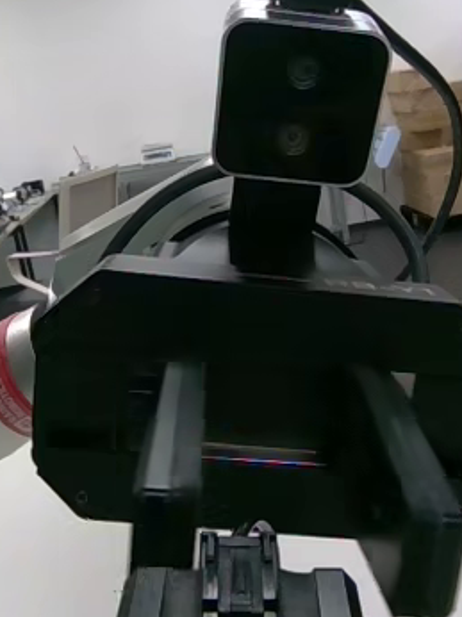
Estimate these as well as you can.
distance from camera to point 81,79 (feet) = 16.3
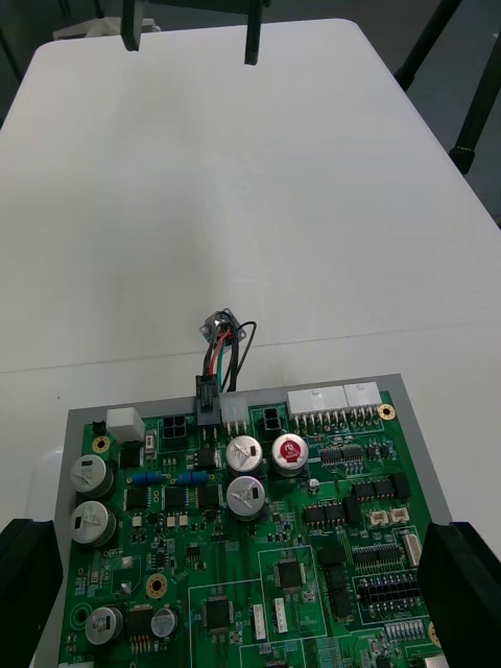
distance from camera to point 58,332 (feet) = 1.5
